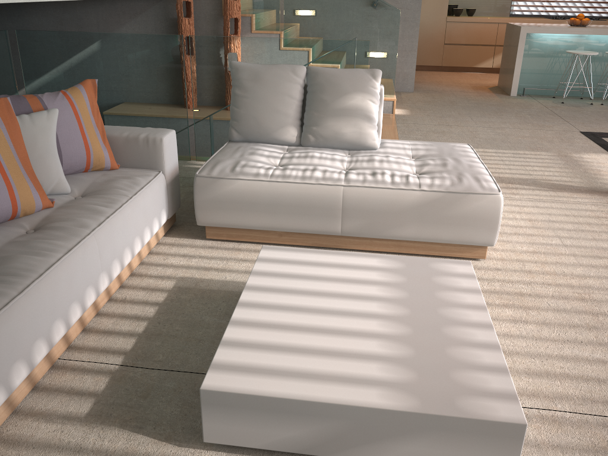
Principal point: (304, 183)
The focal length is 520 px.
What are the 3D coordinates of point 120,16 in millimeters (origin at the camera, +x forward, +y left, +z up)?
(5938, 2080, 1891)

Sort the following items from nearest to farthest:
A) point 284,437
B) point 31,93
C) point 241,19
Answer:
point 284,437, point 31,93, point 241,19

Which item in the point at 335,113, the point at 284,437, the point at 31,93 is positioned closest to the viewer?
the point at 284,437

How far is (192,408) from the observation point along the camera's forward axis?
1753 mm

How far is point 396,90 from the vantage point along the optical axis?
7.22 m

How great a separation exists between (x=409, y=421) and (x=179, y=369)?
897mm

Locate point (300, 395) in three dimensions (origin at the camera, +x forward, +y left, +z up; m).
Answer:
(1.48, 0.01, -0.60)

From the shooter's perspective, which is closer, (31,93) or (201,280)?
(201,280)

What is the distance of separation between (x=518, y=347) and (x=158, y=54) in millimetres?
3152

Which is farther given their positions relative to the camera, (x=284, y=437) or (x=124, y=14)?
(x=124, y=14)

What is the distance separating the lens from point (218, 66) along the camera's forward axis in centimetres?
393

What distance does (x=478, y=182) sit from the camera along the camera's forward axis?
8.81 feet

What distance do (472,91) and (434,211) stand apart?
518 centimetres

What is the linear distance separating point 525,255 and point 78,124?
242 cm

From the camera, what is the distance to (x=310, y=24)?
5.78 meters

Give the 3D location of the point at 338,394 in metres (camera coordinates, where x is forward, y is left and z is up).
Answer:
(1.48, -0.10, -0.60)

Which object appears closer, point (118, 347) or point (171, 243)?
point (118, 347)

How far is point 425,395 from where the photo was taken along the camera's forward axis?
149 cm

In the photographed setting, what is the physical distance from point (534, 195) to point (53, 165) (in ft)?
9.88

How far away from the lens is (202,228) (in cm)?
305

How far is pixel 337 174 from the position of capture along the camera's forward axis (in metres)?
2.77

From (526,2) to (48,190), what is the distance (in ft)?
29.7

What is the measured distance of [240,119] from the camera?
3269 mm
